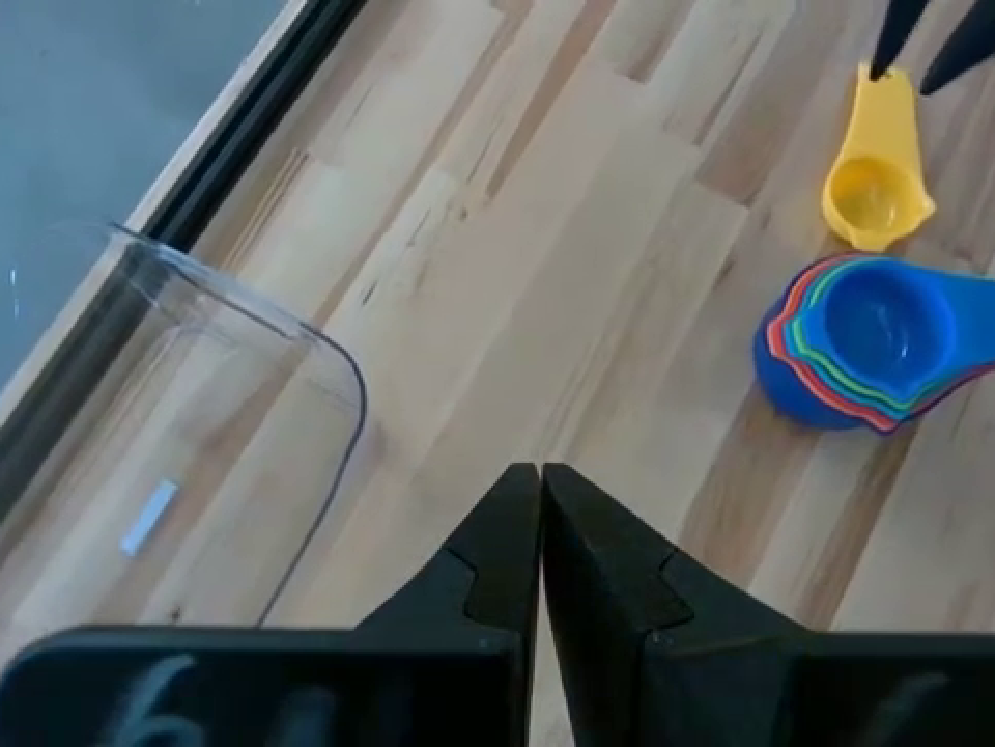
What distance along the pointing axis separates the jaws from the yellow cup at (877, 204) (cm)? Depth-wise, along the approach, the yellow cup at (877, 204) lies in front of the fingers by 29.4 centimetres.
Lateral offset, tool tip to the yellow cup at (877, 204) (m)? The off-center distance of the yellow cup at (877, 204) from the gripper centerline is 0.213 metres to the right.
